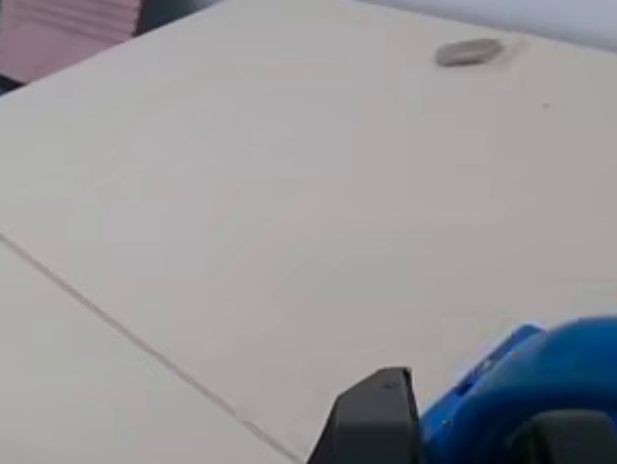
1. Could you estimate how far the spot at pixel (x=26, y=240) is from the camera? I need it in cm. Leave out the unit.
54.3
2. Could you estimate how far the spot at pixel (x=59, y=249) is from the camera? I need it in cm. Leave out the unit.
52.7
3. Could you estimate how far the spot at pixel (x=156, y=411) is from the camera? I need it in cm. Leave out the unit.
38.2
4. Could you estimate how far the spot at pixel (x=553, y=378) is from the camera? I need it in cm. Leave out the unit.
6.4
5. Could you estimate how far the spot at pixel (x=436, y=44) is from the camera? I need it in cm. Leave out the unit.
69.1
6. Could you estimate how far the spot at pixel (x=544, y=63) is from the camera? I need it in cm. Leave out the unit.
62.4
